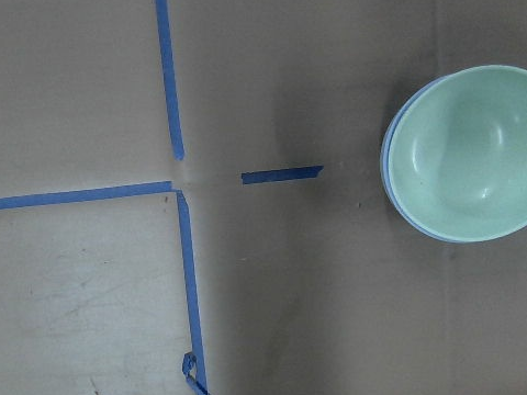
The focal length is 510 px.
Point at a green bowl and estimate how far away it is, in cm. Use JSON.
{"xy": [474, 148], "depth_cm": 43.5}
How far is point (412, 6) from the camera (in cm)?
43.6
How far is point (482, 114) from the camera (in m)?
0.423
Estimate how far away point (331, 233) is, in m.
0.464
